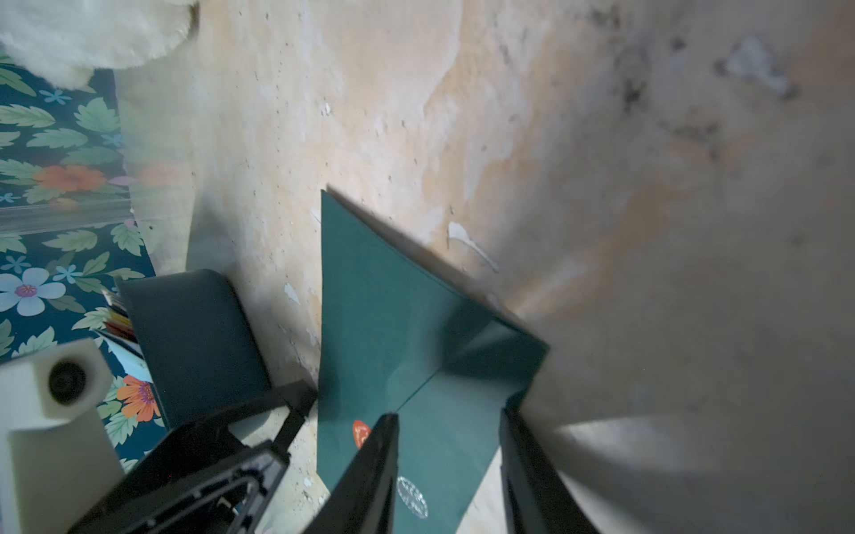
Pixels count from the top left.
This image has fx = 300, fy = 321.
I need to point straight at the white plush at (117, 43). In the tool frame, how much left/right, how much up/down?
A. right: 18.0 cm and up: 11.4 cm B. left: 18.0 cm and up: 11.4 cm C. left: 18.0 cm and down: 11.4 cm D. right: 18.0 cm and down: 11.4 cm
B
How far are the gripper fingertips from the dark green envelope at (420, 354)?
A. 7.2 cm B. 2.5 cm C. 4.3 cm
B
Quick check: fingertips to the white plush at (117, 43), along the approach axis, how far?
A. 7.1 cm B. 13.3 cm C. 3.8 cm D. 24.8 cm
B
